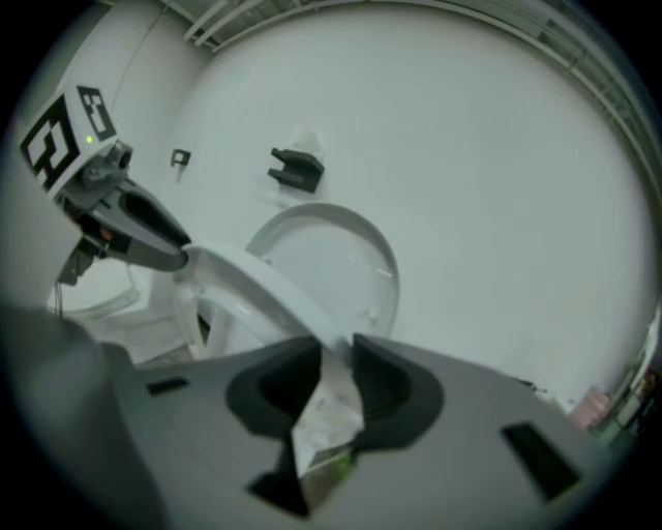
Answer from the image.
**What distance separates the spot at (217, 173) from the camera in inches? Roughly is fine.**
25

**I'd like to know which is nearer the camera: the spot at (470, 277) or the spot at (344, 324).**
spot at (344, 324)

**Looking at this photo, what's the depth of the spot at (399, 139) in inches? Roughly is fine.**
15

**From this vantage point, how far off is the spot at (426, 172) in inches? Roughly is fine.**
15

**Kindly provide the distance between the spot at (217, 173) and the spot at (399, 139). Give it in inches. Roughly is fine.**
33

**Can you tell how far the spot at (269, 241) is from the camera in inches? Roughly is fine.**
13

